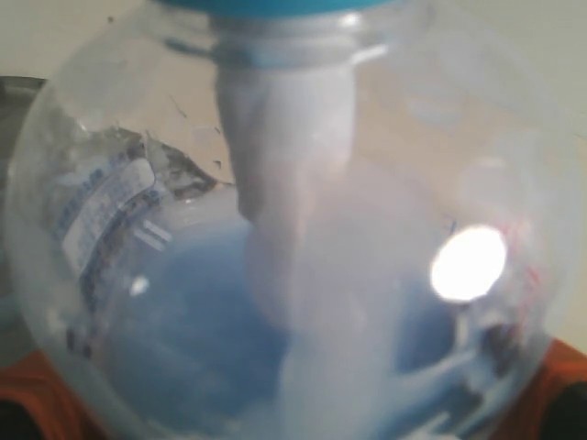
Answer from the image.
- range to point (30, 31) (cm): 35.6
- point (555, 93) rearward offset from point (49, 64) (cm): 9.2
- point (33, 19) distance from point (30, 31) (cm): 1.7
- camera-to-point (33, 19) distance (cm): 36.6
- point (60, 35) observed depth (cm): 36.3
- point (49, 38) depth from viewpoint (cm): 35.7
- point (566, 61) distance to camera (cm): 40.8
